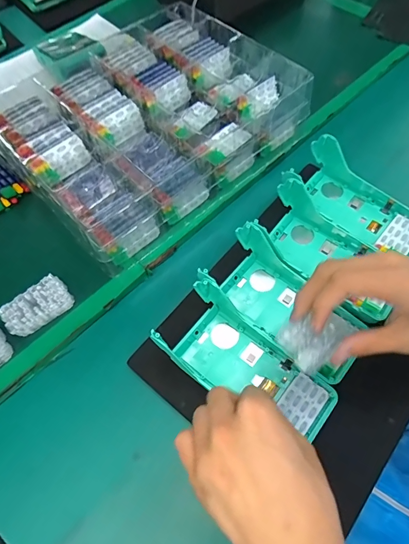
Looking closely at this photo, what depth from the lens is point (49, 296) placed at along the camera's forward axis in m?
0.381

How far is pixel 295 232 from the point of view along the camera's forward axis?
0.428 meters

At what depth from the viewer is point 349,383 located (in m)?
0.326

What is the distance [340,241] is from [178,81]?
29.5 centimetres

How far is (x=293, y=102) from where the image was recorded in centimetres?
45.6

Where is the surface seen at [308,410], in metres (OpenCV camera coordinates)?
(0.099, 0.131, 0.330)

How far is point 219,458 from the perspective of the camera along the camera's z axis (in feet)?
0.709

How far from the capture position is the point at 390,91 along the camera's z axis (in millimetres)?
720

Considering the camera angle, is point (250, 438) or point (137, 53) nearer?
point (250, 438)

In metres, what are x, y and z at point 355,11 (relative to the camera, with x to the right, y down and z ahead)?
(0.269, -0.464, 0.632)

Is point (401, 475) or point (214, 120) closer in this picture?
point (401, 475)

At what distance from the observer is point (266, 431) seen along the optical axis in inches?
8.47

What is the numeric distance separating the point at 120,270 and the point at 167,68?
0.934 feet

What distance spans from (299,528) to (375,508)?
8.66 inches

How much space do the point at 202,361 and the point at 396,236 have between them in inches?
10.48

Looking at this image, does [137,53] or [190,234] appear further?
[137,53]

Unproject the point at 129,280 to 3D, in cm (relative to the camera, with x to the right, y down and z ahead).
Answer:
(-8.5, 1.1, 41.2)

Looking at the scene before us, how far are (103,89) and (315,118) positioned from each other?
289mm

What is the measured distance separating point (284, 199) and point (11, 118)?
1.169 ft

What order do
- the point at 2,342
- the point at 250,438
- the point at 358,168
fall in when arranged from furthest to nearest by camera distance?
1. the point at 358,168
2. the point at 2,342
3. the point at 250,438

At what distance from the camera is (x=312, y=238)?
0.422 metres

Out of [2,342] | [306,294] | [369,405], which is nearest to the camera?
[306,294]

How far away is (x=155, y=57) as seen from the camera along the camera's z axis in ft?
1.651
